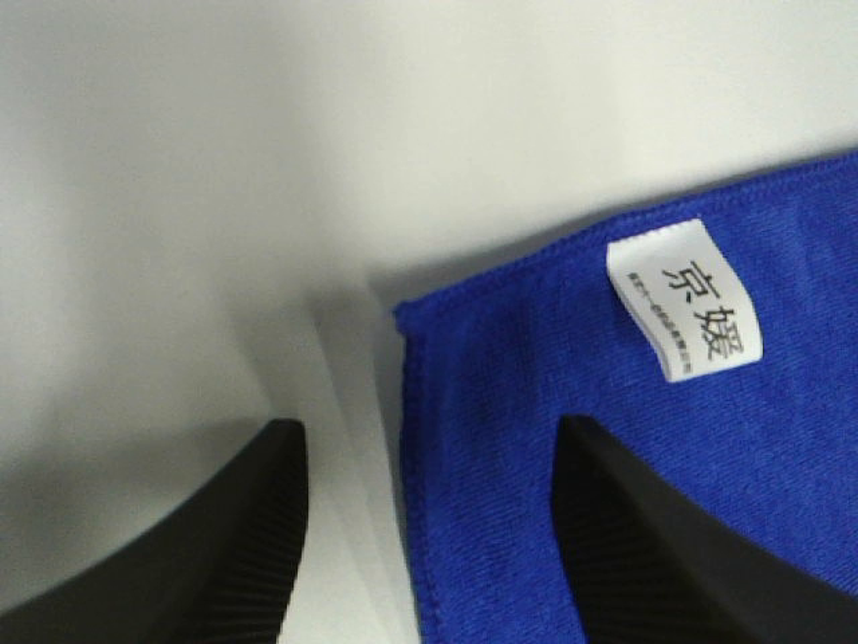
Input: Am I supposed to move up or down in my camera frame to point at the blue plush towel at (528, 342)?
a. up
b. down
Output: a.
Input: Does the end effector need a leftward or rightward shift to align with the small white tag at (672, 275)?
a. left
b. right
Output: b.
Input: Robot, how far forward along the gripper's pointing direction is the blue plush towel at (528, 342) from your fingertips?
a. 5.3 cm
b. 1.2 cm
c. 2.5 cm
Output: c.
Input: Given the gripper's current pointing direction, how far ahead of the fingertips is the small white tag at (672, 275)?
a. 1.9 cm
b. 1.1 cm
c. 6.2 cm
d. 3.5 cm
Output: d.
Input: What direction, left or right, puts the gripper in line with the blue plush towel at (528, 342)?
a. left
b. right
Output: b.
